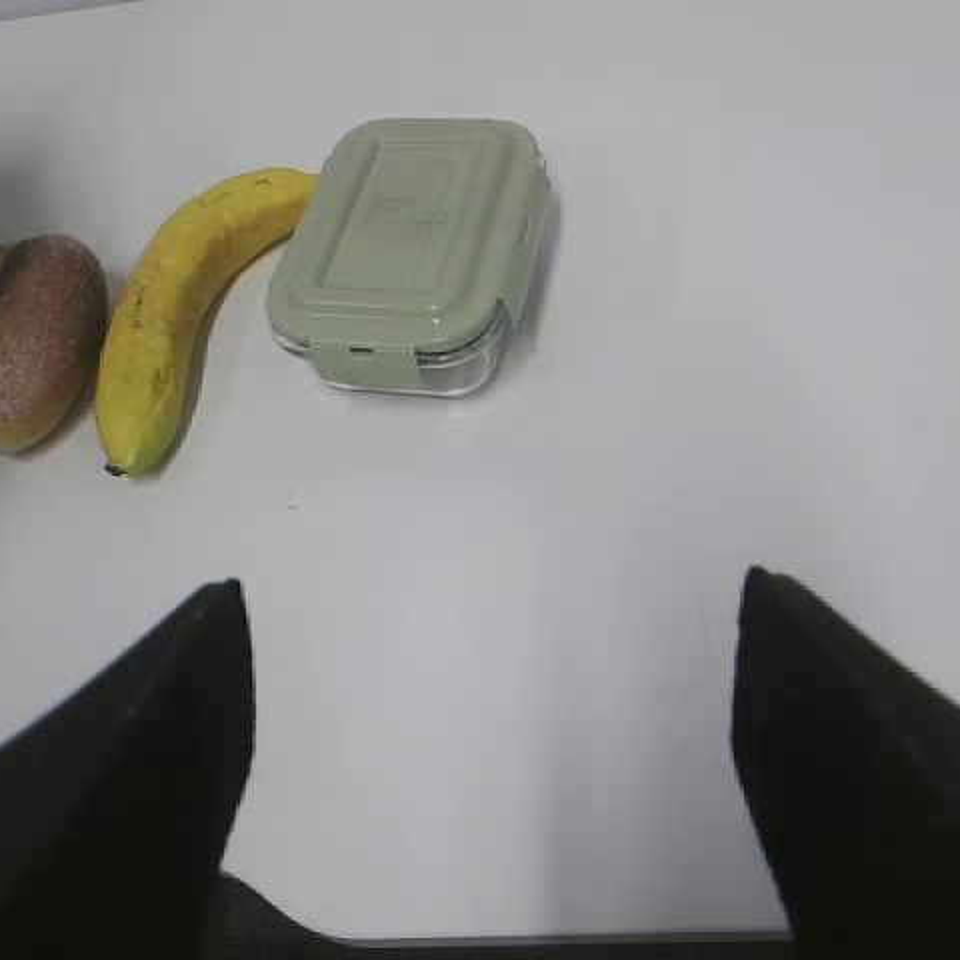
Prompt: In order to align with the bread @ (27, 341), should the arm translate left or right?
Response: Left.

Prompt: fingertips to the bread @ (27, 341), forward component along the gripper's axis only?
Response: ~31.8 centimeters.

